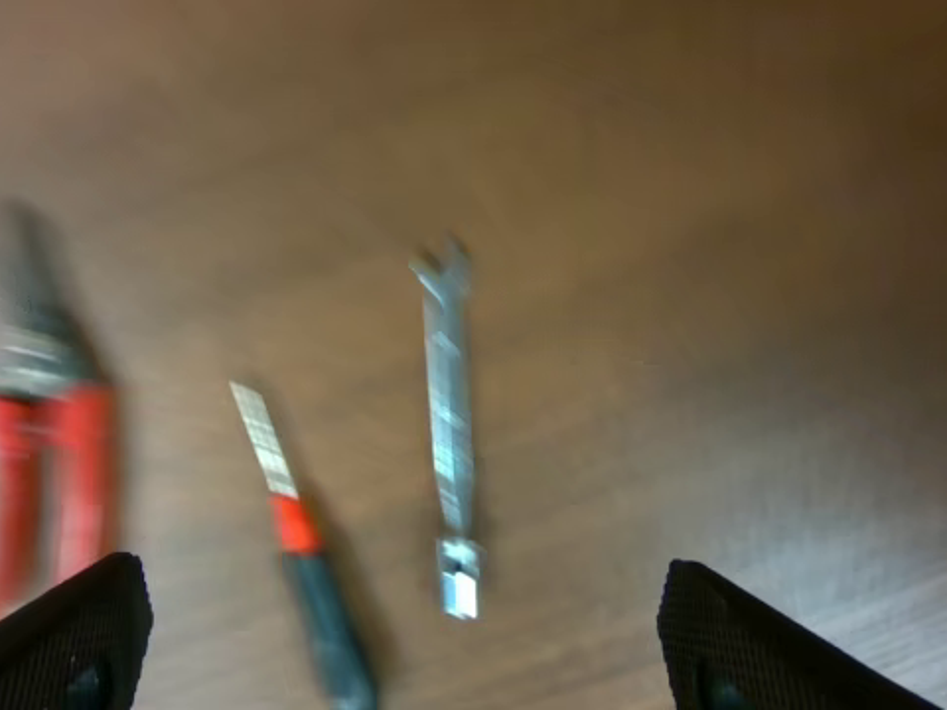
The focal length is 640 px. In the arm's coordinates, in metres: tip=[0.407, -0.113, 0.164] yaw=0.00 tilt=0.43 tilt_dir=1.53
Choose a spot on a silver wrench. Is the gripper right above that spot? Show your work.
Silver wrench: at (448, 450)
Spot straight below the gripper: (396, 437)
Offset right in the picture: about 0.022 m
Offset up in the picture: about -0.005 m
Picture right, in the arm's axes = (cos(yaw), sin(yaw)) = (cos(0.00), sin(0.00)) = (1.000, 0.000)
Picture up, in the arm's axes = (-sin(yaw), cos(yaw)) = (0.000, 1.000)
Move = offset right * picture right + offset up * picture up = 0.022 * (1.000, 0.000) + (-0.005) * (0.000, 1.000) = (0.022, -0.005) m
Target = tip + move = (0.407, -0.113) + (0.022, -0.005) = (0.429, -0.118) m
Distance to move = sqrt(0.022^2 + (-0.005)^2) = 0.023 m
Lined up (within 0.02 m)? 0.023 >= 0.02, so no
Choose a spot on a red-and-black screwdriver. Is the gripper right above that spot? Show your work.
Red-and-black screwdriver: at (302, 557)
Spot straight below the gripper: (396, 437)
Offset right in the picture: about -0.037 m
Offset up in the picture: about -0.046 m
Picture right, in the arm's axes = (cos(yaw), sin(yaw)) = (cos(0.00), sin(0.00)) = (1.000, 0.000)
Picture up, in the arm's axes = (-sin(yaw), cos(yaw)) = (0.000, 1.000)
Move = offset right * picture right + offset up * picture up = -0.037 * (1.000, 0.000) + (-0.046) * (0.000, 1.000) = (-0.037, -0.046) m
Target = tip + move = (0.407, -0.113) + (-0.037, -0.046) = (0.370, -0.159) m
Distance to move = sqrt((-0.037)^2 + (-0.046)^2) = 0.059 m
Lined up (within 0.02 m)? 0.059 >= 0.02, so no
